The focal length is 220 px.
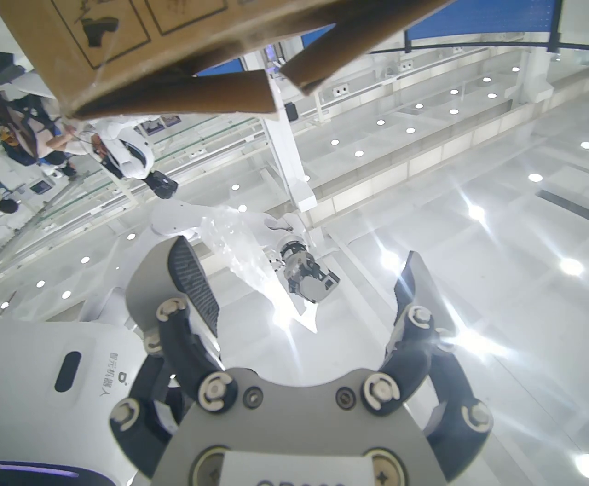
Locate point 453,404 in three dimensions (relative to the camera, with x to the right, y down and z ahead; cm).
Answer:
(4.7, 5.0, 6.5)

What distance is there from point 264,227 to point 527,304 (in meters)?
5.410

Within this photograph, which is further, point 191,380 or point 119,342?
point 119,342

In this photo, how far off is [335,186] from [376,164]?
1350mm

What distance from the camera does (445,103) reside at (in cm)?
625.9

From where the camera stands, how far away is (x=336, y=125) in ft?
22.652

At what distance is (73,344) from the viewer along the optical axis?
0.350 m

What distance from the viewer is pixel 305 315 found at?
39.5 centimetres

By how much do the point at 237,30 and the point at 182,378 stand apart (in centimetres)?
14.6

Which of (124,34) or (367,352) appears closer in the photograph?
(124,34)

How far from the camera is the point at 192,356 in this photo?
0.073 meters

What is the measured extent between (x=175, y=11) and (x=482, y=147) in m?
8.309

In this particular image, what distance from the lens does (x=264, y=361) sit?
4744mm

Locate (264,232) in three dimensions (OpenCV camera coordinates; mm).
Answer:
(-89, -27, 544)

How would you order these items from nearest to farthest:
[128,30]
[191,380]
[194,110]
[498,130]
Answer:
[191,380] < [128,30] < [194,110] < [498,130]

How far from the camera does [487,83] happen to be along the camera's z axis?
5.852 m

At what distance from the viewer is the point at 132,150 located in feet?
4.986

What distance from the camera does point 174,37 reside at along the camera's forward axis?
0.093 metres

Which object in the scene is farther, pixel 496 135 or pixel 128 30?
pixel 496 135

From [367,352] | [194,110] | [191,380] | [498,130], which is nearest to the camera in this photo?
[191,380]

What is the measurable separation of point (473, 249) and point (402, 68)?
496.6 centimetres

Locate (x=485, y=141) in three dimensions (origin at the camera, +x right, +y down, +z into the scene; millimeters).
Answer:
(5282, -2917, 5980)

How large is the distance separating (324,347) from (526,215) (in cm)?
521.1
